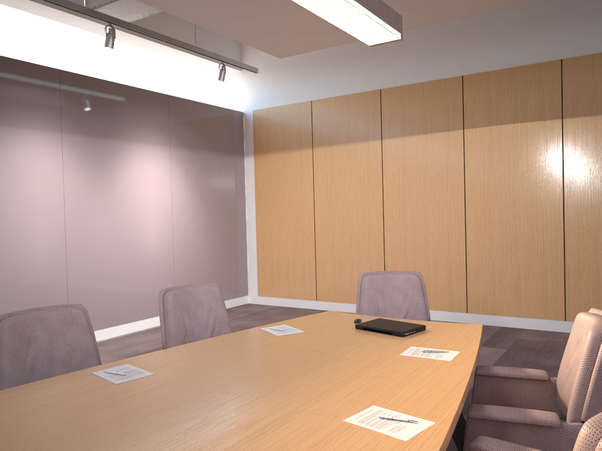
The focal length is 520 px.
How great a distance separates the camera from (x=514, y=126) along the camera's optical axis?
6051 millimetres

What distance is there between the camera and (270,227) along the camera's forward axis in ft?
26.3

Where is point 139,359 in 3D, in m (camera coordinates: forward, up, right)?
(2.42, -0.62, -0.75)

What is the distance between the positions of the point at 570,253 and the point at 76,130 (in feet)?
18.6

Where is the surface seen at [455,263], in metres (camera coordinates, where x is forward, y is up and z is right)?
(6.47, -0.47, 1.92)

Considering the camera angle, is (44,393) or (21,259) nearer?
(44,393)

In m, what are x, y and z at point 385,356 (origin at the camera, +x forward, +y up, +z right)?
(2.36, -0.59, 0.38)

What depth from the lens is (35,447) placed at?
4.94 ft

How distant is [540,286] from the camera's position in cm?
595

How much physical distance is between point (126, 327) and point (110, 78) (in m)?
3.12

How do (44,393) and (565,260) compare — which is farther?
(565,260)

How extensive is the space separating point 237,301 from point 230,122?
9.08 feet

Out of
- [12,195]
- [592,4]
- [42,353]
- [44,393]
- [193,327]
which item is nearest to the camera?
[44,393]

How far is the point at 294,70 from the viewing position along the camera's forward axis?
7688 millimetres

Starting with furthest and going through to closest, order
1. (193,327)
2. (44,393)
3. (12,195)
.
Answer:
1. (12,195)
2. (193,327)
3. (44,393)

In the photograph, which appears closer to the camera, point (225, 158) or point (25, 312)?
point (25, 312)

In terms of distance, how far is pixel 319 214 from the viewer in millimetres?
7529

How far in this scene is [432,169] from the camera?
260 inches

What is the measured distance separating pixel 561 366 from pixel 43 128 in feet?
17.2

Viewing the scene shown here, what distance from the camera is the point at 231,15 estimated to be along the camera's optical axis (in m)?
4.40

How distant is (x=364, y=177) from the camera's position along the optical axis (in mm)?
7115

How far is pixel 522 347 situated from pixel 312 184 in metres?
3.62

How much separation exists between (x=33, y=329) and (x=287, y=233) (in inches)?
212
